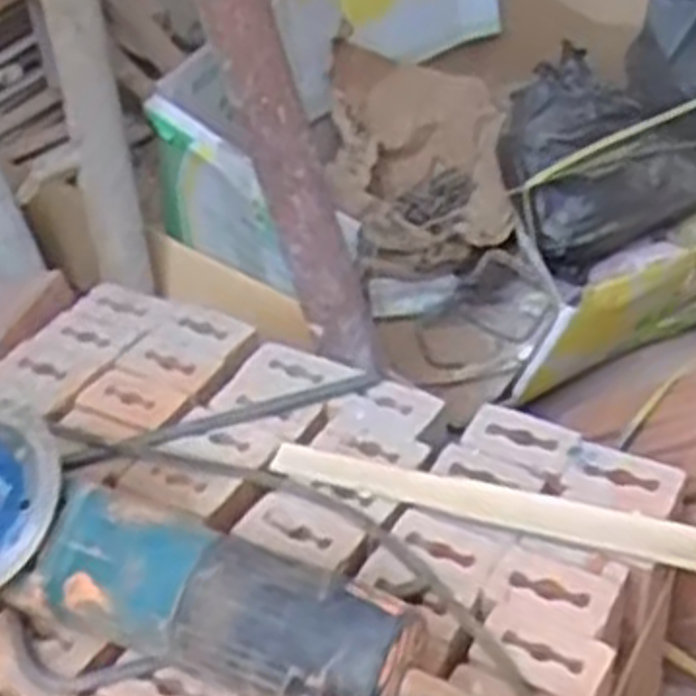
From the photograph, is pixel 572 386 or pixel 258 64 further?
pixel 572 386

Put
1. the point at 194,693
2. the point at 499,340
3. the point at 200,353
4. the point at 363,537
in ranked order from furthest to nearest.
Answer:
the point at 499,340 > the point at 200,353 > the point at 363,537 > the point at 194,693

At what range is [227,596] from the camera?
562 mm

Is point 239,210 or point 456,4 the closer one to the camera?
point 239,210

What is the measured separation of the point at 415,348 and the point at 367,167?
0.720 feet

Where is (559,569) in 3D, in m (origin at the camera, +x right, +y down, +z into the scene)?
(0.109, 0.114, 0.662)

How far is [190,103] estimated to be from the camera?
1080 millimetres

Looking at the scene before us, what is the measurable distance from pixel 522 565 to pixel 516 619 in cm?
3.6

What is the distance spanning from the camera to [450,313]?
117.6 centimetres

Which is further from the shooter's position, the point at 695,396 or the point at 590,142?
the point at 590,142

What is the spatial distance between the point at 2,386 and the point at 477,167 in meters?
0.68

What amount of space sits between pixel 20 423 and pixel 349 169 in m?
0.72

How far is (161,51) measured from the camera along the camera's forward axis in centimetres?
134.5

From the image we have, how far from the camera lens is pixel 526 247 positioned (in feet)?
3.89

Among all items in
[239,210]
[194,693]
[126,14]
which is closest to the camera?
[194,693]

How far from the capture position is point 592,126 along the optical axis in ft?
3.87

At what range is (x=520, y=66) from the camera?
4.728 feet

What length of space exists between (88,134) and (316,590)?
56.5cm

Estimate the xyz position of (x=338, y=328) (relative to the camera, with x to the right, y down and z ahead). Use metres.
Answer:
(-0.006, -0.013, 0.815)

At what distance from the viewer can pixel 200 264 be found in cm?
108.8

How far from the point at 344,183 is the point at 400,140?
7.8 cm

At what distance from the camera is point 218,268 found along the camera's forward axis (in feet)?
3.53

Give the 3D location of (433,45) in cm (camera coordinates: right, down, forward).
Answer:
(9.8, -34.9, 143.8)
